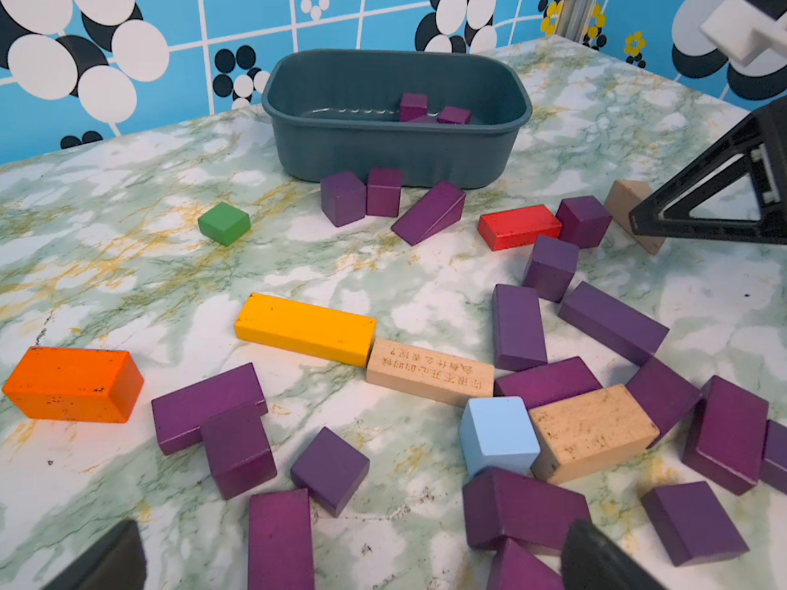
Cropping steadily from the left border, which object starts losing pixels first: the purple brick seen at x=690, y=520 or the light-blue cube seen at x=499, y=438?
the light-blue cube
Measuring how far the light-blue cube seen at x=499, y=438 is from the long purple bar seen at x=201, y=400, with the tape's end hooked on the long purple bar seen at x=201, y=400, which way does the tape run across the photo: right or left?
right
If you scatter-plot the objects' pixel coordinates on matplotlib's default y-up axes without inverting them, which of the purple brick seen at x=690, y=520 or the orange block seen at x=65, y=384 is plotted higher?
the purple brick
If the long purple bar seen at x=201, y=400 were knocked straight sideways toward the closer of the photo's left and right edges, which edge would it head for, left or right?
left
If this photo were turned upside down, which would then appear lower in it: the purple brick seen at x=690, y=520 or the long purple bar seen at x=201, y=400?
the long purple bar
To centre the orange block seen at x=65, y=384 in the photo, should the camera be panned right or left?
left
